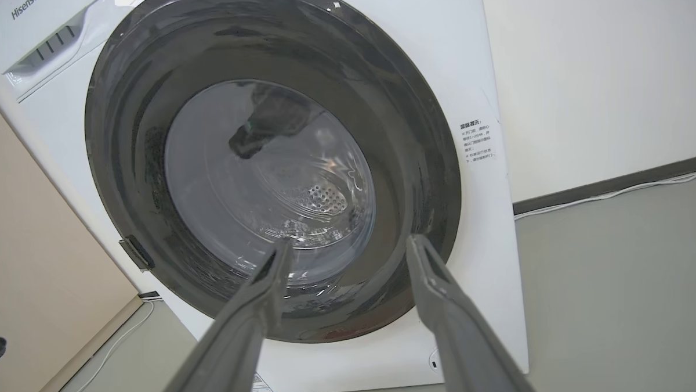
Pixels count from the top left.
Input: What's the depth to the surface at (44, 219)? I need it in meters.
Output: 1.142 m.
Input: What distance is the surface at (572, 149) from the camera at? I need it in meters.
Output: 0.878 m.
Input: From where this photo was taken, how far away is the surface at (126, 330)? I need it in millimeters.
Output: 1265 mm.
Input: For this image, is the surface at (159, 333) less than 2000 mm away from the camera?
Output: Yes.
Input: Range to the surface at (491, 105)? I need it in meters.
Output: 0.308 m.
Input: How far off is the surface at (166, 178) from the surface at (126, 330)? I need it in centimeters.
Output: 133.4 cm.
